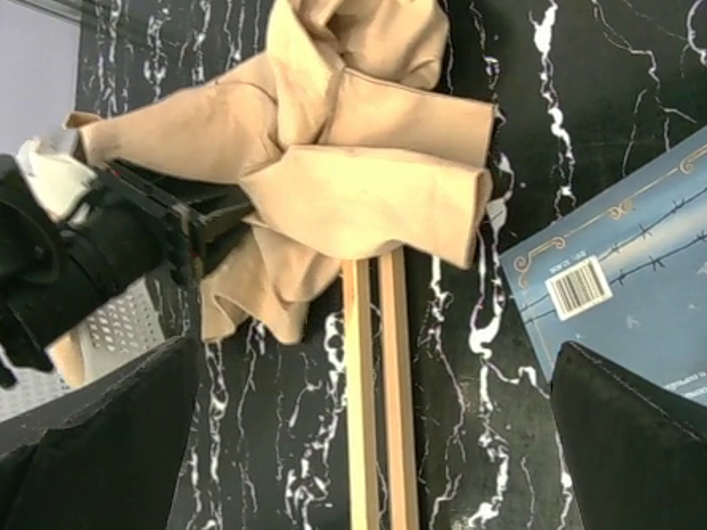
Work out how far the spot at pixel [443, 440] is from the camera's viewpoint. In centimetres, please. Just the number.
38.3
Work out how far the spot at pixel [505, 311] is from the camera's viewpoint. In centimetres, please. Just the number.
36.2
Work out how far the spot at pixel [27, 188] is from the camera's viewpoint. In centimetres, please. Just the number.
36.8
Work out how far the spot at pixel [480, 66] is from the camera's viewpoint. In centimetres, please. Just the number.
39.4
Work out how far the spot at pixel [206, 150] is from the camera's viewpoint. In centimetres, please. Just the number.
43.5
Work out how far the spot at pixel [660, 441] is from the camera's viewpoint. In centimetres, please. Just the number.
9.1
